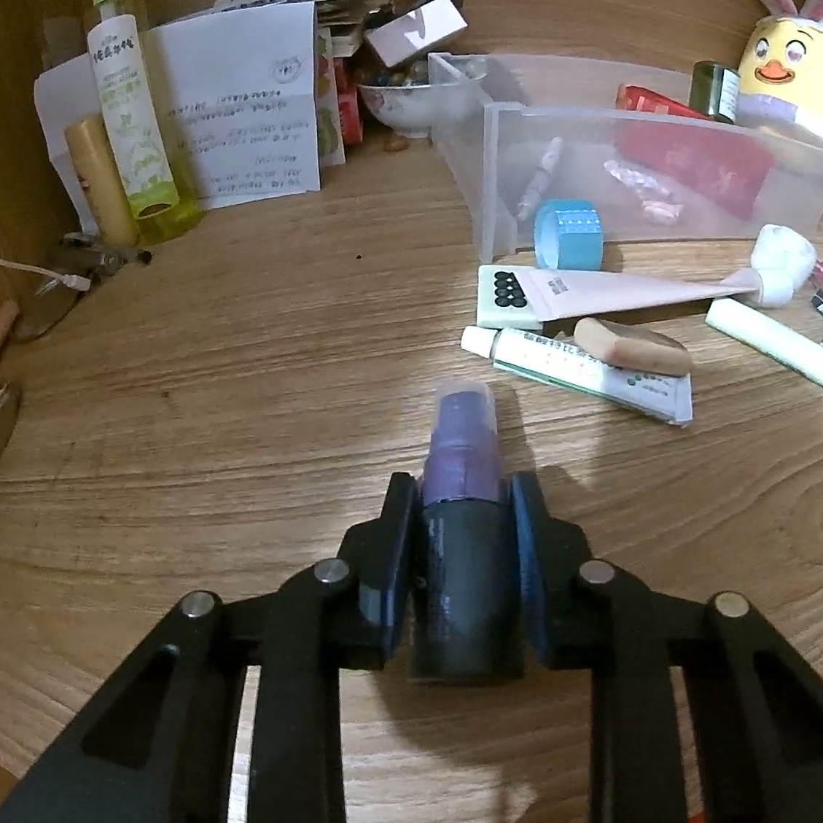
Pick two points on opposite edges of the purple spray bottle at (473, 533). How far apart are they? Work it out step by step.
True size ≈ 2.0 cm
Edges: (423, 533), (514, 533)
Apparent size = 514 - 423 = 91 px
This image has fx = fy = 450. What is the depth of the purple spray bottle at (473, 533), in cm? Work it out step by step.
Distance = focal length · true size / apparent size = 450 · 2.0 / 91 = 9.9 cm
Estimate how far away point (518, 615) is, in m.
0.08
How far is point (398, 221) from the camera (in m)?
0.24
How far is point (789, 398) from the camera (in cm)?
15.4
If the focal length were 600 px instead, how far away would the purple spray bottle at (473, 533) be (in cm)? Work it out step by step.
Distance = focal length · true size / apparent size = 600 · 2.0 / 91 = 13.2 cm
